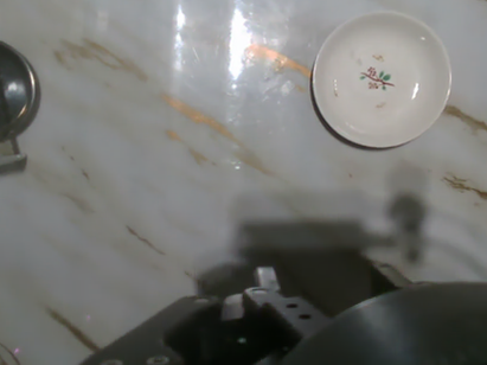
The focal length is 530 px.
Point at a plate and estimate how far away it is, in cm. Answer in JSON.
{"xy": [380, 85], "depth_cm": 41.4}
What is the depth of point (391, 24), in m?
0.41
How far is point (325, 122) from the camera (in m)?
0.42
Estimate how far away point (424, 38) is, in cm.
40.3
